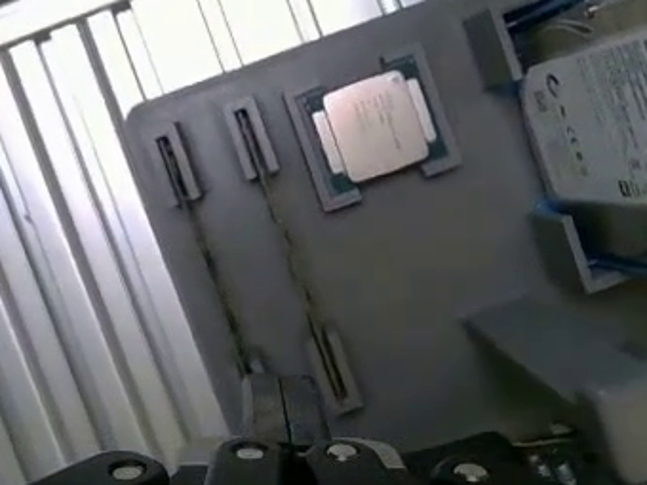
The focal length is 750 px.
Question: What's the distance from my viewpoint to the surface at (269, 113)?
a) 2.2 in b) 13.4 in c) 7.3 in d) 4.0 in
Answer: b

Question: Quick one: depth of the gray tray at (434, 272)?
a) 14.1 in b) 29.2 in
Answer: a

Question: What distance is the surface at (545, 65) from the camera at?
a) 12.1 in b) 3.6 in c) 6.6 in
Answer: a

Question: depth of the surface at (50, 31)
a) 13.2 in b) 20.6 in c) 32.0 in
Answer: a

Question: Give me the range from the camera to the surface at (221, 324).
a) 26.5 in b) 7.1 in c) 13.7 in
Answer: c

